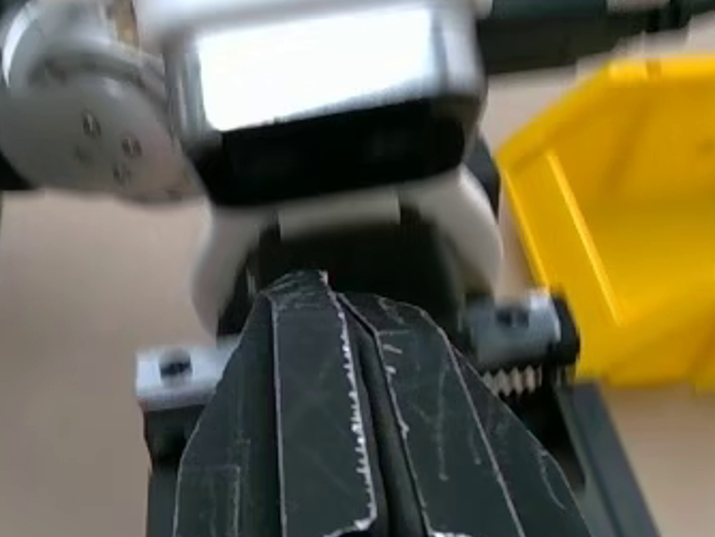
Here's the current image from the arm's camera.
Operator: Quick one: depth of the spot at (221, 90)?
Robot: It's about 9.7 centimeters away.
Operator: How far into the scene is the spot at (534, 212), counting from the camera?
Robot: That's 34.6 centimeters.
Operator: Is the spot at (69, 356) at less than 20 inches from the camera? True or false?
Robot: true
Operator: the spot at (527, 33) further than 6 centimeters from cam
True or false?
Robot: true
